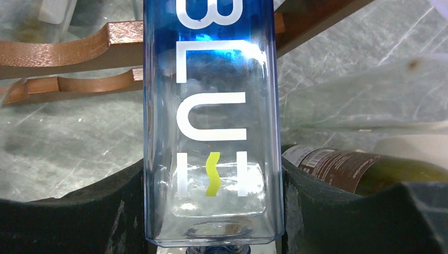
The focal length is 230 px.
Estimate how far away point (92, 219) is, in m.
0.063
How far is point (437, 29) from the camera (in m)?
0.414
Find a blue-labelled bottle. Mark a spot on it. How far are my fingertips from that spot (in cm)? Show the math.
Where the fingertips would meet: at (219, 154), depth ~ 14.9 cm
Blue-labelled bottle: at (213, 189), depth ~ 9.1 cm
Ahead = object depth - fingertip depth = 9.1 - 14.9 = -5.8 cm
Right of the fingertips ~ 0.0 cm
Down from the fingertips ~ 0.6 cm
Total distance = sqrt(ahead**2 + right**2 + down**2) = sqrt((-5.8)**2 + 0.0**2 + 0.6**2) = 5.8 cm
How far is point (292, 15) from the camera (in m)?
0.147
